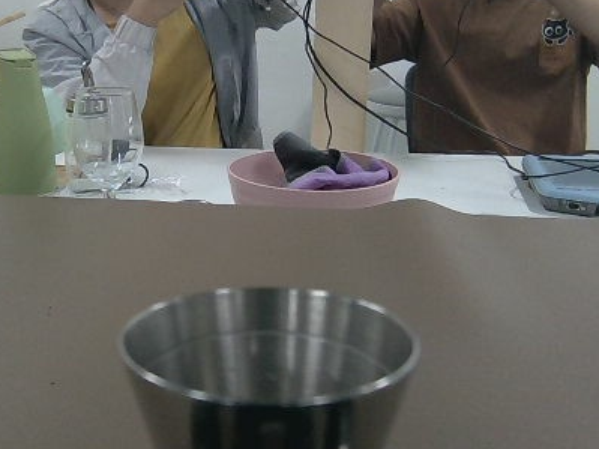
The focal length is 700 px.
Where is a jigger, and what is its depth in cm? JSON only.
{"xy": [267, 389], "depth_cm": 21.4}
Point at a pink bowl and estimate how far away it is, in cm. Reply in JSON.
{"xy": [254, 189], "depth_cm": 73.8}
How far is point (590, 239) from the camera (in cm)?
55.3
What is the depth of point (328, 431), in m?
0.154
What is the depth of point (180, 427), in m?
0.161
